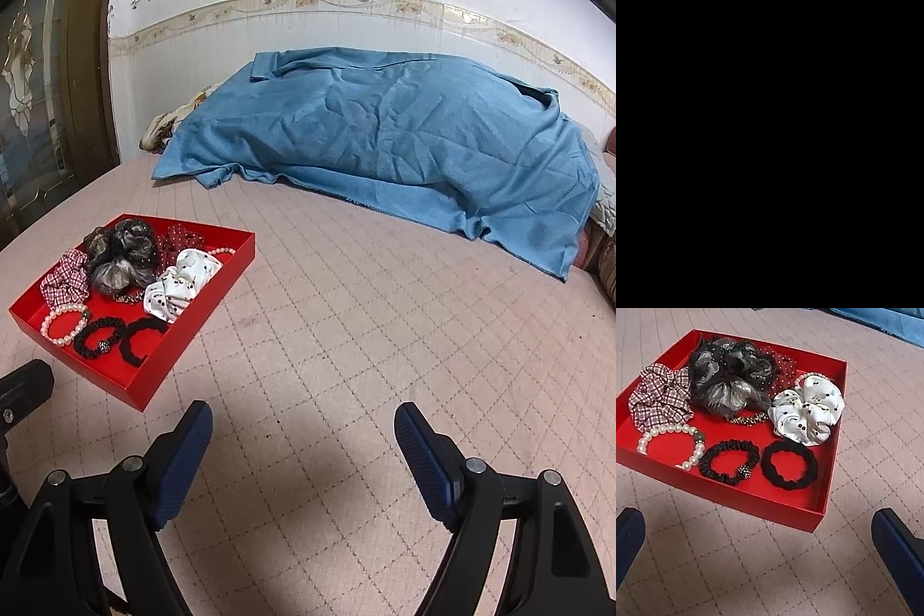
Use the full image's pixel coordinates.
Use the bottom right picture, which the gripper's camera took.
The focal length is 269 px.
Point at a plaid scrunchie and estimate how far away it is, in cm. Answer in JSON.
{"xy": [662, 400], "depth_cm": 28.3}
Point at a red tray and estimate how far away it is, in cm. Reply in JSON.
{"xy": [709, 487], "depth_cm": 21.6}
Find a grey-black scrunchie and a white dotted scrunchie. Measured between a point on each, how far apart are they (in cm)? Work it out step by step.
Grey-black scrunchie: at (727, 376), depth ~ 27.6 cm
White dotted scrunchie: at (808, 411), depth ~ 25.9 cm
Offset in the image plane ~ 9.0 cm
Depth offset = 27.6 - 25.9 = 1.7 cm
Total distance = sqrt(offset in the image plane**2 + depth offset**2) = sqrt(9.0**2 + 1.7**2) = 9.2 cm
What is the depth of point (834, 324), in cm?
50.8
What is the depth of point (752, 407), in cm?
30.0
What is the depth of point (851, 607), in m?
0.171
